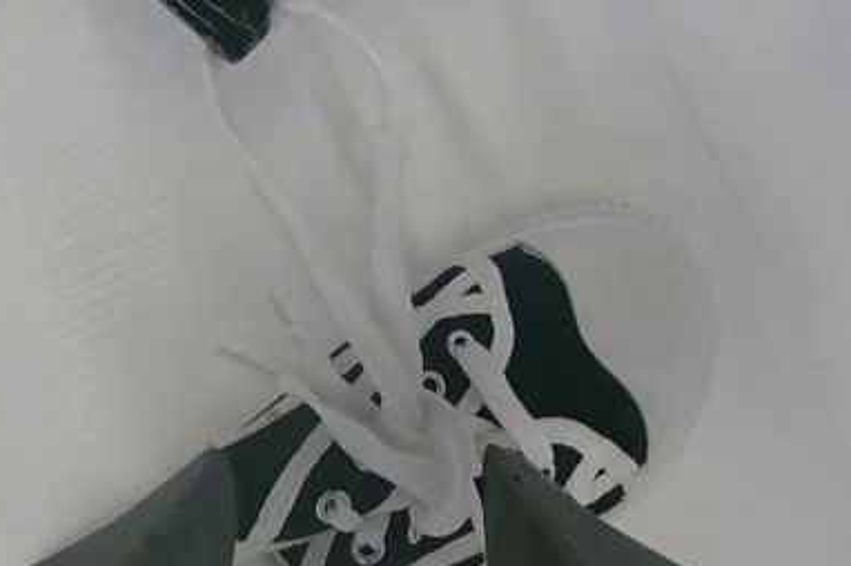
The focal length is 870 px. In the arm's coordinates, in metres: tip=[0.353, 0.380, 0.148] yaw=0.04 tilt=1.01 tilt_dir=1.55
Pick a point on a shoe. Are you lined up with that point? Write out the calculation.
Shoe: at (558, 346)
Going straight down, the gripper lands at: (335, 472)
Offset right in the image ≈ 0.065 m
Offset up in the image ≈ 0.036 m
Image right, in the arm's axes = (cos(yaw), sin(yaw)) = (cos(0.04), sin(0.04)) = (0.999, 0.040)
Image up, in the arm's axes = (-sin(yaw), cos(yaw)) = (-0.040, 0.999)
Move = offset right * image right + offset up * image up = 0.065 * (0.999, 0.040) + 0.036 * (-0.040, 0.999) = (0.063, 0.039) m
Goal = tip + move = (0.353, 0.380) + (0.063, 0.039) = (0.416, 0.419) m
Length of the move = sqrt(0.063^2 + 0.039^2) = 0.074 m
Lined up (within 0.02 m)? 0.074 >= 0.02, so no
